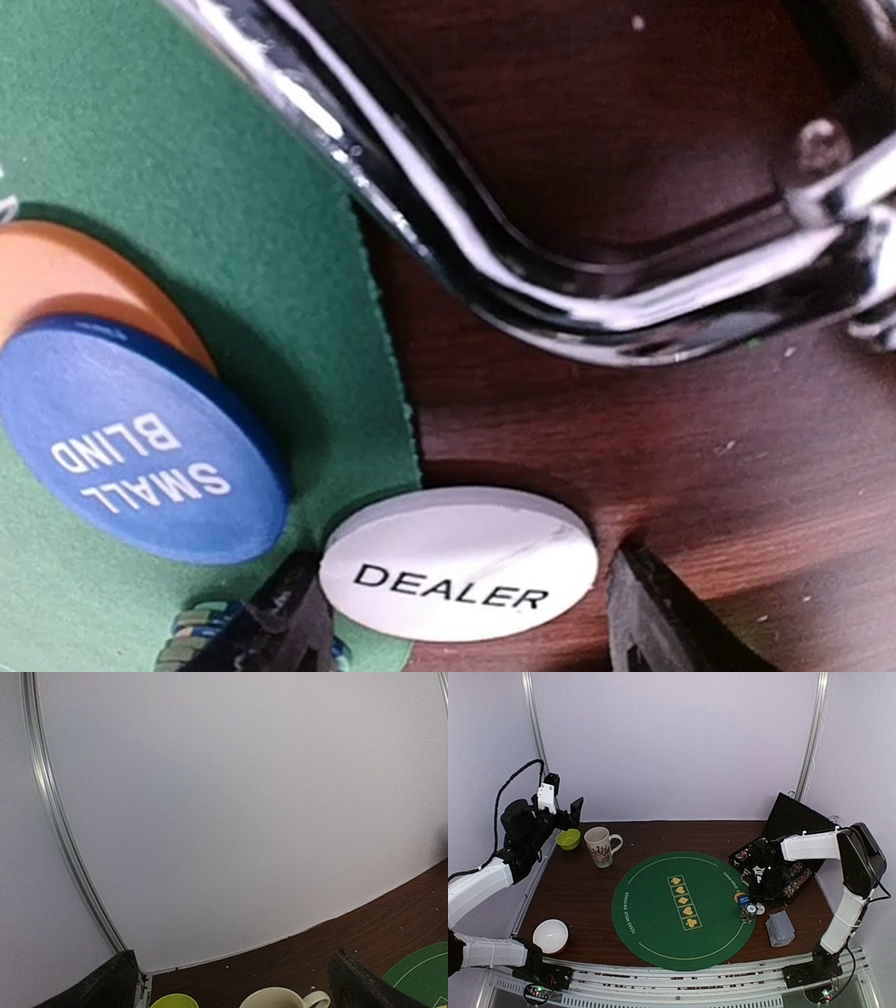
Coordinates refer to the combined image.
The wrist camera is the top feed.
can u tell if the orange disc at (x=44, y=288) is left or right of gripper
left
